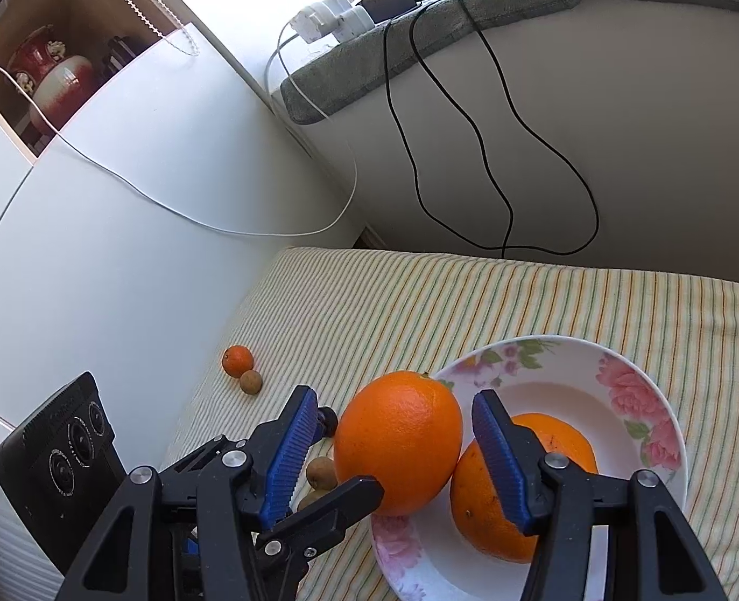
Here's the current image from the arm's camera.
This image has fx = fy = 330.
* **the surface at (166, 152) depth value (mm):** 361
* **the surface at (314, 419) depth estimate (mm):** 113
* **extra camera distance the surface at (119, 340) compared to the surface at (605, 73) (mm):** 171
